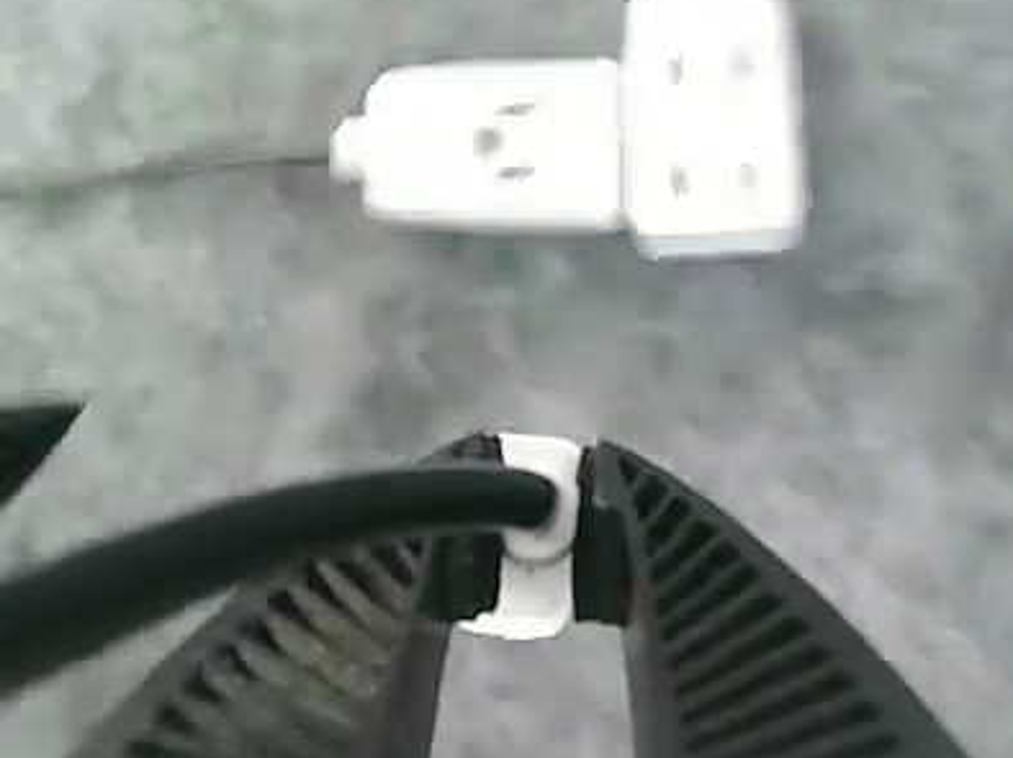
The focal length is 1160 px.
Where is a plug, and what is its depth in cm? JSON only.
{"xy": [708, 70], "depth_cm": 21.0}
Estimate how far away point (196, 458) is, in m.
0.24
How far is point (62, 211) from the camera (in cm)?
24.7
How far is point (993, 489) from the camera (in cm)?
21.3
